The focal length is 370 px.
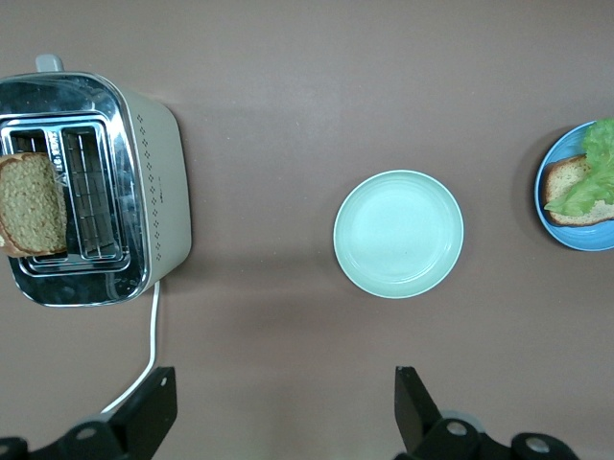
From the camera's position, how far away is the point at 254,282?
1.956 feet

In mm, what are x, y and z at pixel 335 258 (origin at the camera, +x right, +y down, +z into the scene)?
(40, 38, 592)

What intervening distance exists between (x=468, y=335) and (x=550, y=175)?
0.282 m

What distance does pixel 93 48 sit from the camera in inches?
21.07

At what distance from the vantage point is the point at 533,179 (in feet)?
1.884

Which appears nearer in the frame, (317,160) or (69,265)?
(69,265)

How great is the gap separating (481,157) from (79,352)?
718 mm

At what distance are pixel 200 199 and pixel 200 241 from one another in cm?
6.5

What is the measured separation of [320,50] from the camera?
0.540 m

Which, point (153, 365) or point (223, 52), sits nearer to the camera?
point (223, 52)

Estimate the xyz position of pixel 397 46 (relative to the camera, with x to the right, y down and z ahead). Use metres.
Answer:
(0.128, -0.274, 0.540)

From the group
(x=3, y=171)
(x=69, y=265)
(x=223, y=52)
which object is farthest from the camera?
(x=223, y=52)

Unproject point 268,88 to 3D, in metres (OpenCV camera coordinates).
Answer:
(-0.062, -0.215, 0.548)

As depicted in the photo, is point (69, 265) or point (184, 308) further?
point (184, 308)

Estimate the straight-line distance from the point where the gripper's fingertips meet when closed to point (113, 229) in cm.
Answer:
31.3

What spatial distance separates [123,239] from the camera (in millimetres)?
399

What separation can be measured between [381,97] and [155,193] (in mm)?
347

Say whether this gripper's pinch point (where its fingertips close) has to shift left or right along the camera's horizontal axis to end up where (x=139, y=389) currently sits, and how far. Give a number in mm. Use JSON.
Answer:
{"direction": "left", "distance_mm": 50}

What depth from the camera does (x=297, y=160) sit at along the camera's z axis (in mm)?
566

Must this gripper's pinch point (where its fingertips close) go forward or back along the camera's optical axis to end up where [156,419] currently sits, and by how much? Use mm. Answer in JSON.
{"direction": "back", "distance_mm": 32}

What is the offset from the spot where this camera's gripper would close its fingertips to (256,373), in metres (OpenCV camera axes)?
(-0.079, 0.171, 0.457)

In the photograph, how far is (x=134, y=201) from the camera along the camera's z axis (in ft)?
1.286

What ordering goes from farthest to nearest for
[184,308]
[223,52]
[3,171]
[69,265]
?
[184,308] → [223,52] → [69,265] → [3,171]

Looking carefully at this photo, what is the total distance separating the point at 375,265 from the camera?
0.588 metres

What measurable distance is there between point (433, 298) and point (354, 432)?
0.895 feet

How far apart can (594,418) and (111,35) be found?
3.266 ft

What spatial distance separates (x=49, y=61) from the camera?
0.412 m
